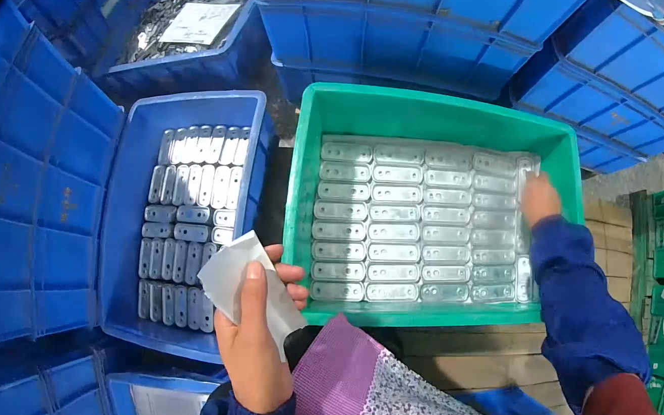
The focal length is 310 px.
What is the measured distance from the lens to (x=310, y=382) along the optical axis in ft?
0.908

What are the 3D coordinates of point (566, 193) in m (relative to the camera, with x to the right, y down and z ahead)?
(0.403, -0.038, 0.432)

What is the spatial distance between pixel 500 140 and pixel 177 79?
860 mm

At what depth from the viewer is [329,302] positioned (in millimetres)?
531

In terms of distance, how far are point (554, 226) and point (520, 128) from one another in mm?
213

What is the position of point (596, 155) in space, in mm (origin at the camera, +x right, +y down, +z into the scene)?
(706, -174, 621)

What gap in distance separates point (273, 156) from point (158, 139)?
347 mm

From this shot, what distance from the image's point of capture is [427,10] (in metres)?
0.420

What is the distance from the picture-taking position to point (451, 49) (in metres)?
0.499

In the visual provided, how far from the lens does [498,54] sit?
46.3 centimetres

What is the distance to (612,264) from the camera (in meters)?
0.662

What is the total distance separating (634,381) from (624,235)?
2.832 ft

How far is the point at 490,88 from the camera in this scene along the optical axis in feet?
1.956

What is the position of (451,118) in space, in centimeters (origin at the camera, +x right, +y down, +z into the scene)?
(20.3, -16.4, 50.9)

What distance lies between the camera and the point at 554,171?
1.566ft

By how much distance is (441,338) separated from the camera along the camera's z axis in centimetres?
70.5

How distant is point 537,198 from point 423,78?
0.359 m

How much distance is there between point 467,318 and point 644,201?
103.8 cm
